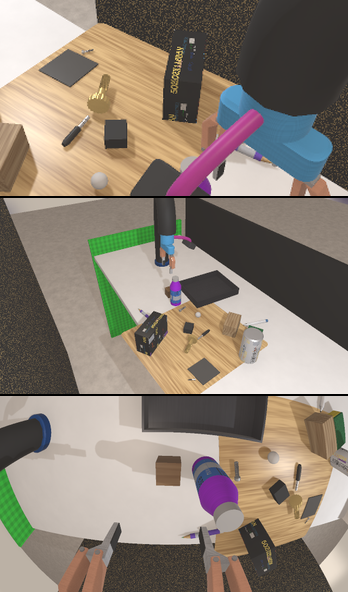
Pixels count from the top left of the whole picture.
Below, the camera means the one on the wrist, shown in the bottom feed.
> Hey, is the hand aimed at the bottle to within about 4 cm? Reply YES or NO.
NO
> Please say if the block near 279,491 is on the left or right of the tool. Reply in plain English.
Right!
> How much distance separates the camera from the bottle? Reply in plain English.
It's about 14.8 cm away.
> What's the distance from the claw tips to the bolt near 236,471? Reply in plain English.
Close to 18.9 cm.
